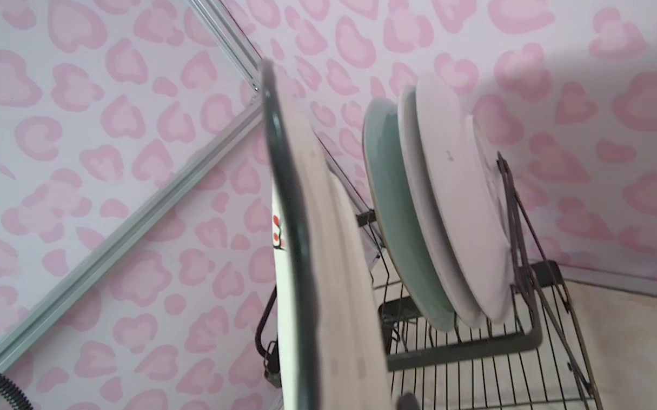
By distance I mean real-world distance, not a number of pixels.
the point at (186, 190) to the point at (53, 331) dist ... 27.0 cm
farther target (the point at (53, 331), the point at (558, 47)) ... The point at (53, 331)
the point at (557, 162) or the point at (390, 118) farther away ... The point at (557, 162)
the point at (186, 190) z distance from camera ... 63.1 cm
